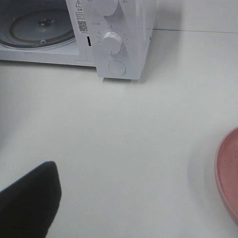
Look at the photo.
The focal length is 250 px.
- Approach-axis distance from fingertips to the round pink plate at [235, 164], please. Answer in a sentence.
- In the gripper's forward direction, the gap from the tips to the round pink plate at [235, 164] measures 23.1 cm.
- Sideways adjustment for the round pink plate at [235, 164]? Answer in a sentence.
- I need to move sideways to line up with the round pink plate at [235, 164], and the move is 14.1 cm to the right.
